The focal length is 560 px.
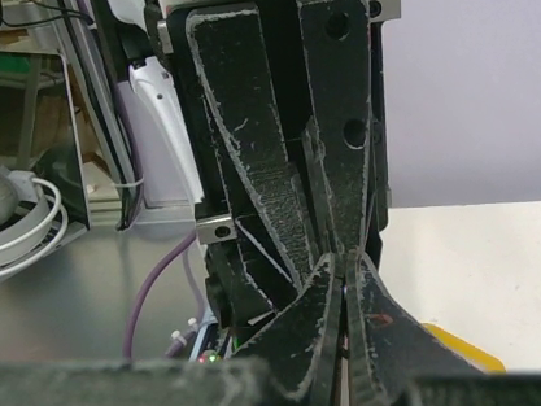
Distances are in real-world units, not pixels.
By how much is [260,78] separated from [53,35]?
64.9cm

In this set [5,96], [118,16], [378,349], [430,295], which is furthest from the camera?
[5,96]

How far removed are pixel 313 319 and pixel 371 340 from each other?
0.51 inches

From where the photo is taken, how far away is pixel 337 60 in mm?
171

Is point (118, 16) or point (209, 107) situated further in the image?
point (118, 16)

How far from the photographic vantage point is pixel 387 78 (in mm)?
711

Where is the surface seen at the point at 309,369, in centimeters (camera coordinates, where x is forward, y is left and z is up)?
(7.4, -0.5, -2.2)

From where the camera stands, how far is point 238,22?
16.8 centimetres

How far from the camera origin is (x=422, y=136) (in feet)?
2.447

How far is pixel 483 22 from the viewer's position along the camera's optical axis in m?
0.650

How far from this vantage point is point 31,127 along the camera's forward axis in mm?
859

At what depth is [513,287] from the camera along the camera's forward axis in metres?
0.579

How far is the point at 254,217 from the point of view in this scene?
0.201 m

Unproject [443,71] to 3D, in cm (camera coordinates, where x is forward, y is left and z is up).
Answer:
(69.2, -22.2, 16.8)

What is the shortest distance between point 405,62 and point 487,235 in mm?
241

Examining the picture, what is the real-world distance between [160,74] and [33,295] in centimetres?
35.5

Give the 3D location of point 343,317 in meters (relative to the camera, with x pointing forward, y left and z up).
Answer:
(0.099, -0.013, -0.020)

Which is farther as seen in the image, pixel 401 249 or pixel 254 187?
pixel 401 249

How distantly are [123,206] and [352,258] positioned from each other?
73.5cm

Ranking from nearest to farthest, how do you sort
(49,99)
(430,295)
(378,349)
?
(378,349) → (430,295) → (49,99)

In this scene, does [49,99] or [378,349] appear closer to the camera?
[378,349]

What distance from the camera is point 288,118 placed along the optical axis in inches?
7.06

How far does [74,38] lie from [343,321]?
0.723 meters
